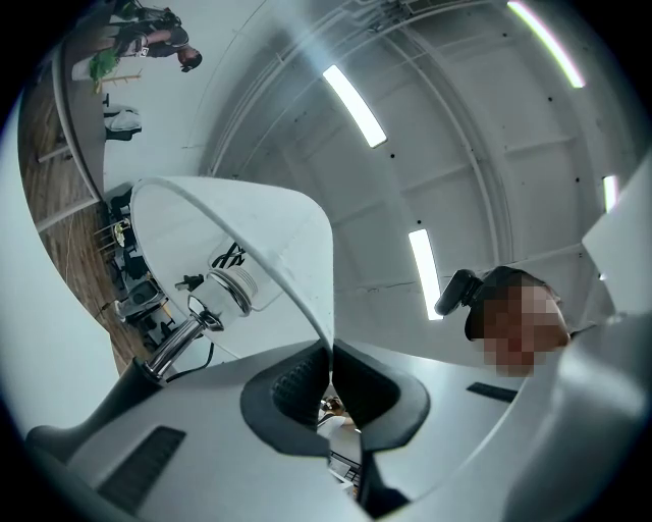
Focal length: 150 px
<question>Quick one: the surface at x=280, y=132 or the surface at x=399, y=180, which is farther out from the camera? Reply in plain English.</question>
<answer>Ranking the surface at x=399, y=180 and the surface at x=280, y=132 by depth, the farther comes out as the surface at x=280, y=132.</answer>
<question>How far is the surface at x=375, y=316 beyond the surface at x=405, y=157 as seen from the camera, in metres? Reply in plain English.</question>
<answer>The extra depth of the surface at x=375, y=316 over the surface at x=405, y=157 is 1.44 m.</answer>
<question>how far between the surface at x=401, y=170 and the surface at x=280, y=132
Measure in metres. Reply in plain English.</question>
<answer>The real-world distance between the surface at x=401, y=170 and the surface at x=280, y=132 is approximately 2.71 m.</answer>
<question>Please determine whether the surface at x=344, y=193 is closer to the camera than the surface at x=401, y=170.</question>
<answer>No.</answer>
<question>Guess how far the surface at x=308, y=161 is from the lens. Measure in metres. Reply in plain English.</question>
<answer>From where the picture was taken, the surface at x=308, y=161 is about 2.79 m away.</answer>
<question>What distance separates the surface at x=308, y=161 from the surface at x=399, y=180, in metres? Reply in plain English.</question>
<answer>From the surface at x=308, y=161 to the surface at x=399, y=180 it is 1.85 m.</answer>
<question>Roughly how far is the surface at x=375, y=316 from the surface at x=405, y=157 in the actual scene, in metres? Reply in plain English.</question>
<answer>The distance separating the surface at x=375, y=316 and the surface at x=405, y=157 is roughly 3.12 m.</answer>
